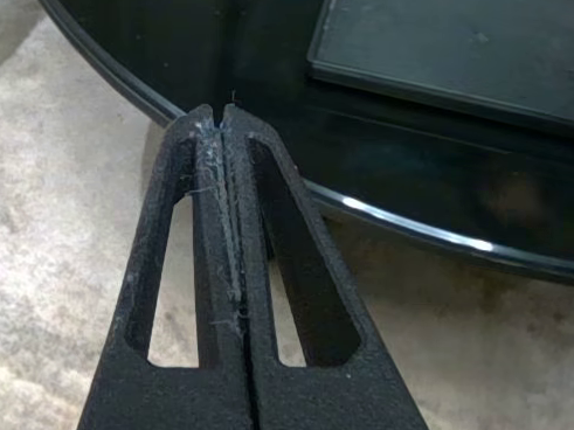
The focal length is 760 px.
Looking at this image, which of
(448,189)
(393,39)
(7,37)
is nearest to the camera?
(448,189)

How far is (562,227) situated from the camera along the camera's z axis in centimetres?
45.8

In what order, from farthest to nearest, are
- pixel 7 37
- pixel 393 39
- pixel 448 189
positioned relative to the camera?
pixel 7 37 → pixel 393 39 → pixel 448 189

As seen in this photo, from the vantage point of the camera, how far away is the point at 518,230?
453 mm

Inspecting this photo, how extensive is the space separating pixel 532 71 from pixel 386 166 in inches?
5.32

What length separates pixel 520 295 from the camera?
0.95 meters

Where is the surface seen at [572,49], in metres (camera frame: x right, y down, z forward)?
(0.189, -0.112, 0.548)

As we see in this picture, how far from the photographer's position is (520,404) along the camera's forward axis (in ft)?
2.85

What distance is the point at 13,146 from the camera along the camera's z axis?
0.99 m

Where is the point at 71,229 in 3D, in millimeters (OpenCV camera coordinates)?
(-269, 20, 922)

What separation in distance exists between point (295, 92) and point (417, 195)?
0.10m

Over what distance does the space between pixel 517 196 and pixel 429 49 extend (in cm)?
12.5

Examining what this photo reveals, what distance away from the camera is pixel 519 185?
1.556ft

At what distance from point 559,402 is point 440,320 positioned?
0.14 m

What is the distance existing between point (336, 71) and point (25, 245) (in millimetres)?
548

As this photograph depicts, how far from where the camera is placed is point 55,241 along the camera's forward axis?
90.9 cm

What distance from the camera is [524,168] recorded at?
0.48m

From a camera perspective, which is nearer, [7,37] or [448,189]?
[448,189]

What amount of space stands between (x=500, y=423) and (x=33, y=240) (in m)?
0.56

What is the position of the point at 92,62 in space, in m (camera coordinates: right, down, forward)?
(-0.134, -0.105, 0.506)

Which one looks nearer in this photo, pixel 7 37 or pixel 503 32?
pixel 503 32

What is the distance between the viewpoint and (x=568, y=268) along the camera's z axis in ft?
1.45
